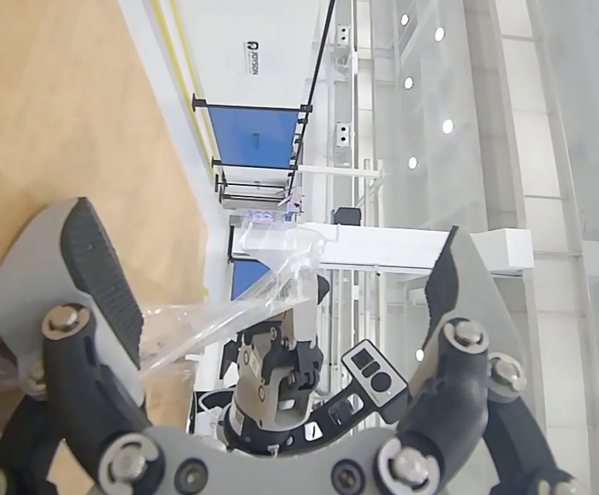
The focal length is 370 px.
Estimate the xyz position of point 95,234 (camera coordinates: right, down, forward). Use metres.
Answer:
(-0.057, -0.004, 0.099)

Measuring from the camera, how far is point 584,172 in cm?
473.1

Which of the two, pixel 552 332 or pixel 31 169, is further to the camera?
pixel 552 332

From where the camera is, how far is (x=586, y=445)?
4403 mm

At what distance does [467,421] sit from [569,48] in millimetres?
6432

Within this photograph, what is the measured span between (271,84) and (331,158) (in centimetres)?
381.3

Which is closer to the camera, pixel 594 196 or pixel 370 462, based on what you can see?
pixel 370 462

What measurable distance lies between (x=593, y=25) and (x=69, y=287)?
636.1 cm

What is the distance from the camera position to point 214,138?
12.720ft

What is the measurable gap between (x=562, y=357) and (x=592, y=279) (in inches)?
39.90

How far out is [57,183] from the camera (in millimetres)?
98

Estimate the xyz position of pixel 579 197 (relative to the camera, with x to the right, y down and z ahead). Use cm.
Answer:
(354.2, -62.9, 479.5)

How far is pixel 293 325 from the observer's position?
0.271 metres

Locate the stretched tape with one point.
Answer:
(230,313)

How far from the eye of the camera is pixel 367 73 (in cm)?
707.3

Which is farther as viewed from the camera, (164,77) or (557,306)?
(557,306)

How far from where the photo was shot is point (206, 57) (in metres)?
2.695

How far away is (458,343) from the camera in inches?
3.26
